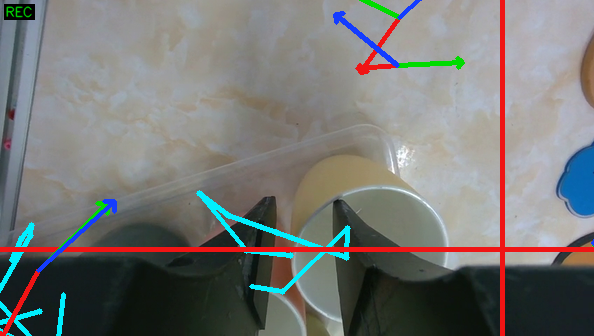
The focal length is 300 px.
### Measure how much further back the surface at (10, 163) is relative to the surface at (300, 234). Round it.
around 0.08 m

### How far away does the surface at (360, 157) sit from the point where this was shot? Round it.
around 0.24 m

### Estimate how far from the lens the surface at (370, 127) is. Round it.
around 0.24 m

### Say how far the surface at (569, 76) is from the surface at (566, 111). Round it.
around 0.03 m

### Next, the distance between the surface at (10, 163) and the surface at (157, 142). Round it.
around 0.11 m

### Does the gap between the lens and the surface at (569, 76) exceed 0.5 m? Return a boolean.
false

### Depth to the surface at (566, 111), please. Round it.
around 0.24 m

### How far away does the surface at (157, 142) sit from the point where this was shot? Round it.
around 0.23 m

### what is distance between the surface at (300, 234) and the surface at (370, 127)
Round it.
around 0.12 m

